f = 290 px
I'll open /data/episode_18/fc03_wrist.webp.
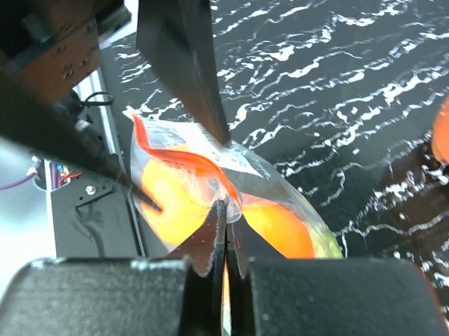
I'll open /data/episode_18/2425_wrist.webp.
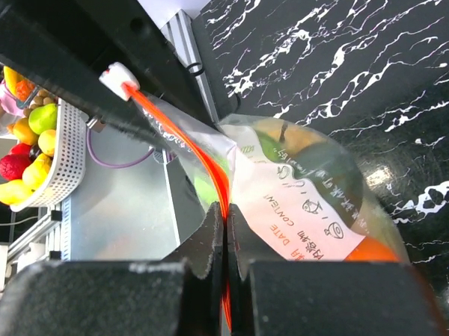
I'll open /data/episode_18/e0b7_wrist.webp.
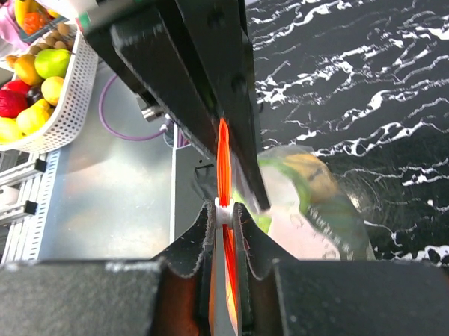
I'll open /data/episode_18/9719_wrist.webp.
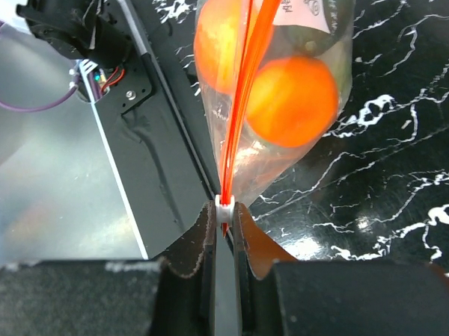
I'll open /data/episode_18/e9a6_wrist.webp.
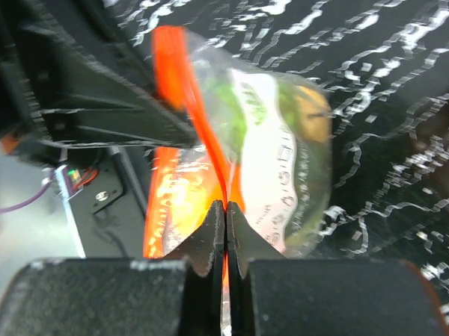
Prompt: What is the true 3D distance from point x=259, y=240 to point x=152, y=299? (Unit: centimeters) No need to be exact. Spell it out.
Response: Seven centimetres

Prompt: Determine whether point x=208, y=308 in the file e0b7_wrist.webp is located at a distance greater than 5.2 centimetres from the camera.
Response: Yep

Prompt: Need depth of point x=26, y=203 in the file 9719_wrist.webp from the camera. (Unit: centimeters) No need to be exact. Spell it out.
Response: Fifty-three centimetres

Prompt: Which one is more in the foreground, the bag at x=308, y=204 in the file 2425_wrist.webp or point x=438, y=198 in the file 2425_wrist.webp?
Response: The bag at x=308, y=204 in the file 2425_wrist.webp

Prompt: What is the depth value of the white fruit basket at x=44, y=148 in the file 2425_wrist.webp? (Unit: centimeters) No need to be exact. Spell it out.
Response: Sixty-eight centimetres

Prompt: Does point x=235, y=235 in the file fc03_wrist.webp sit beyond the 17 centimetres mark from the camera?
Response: Nope

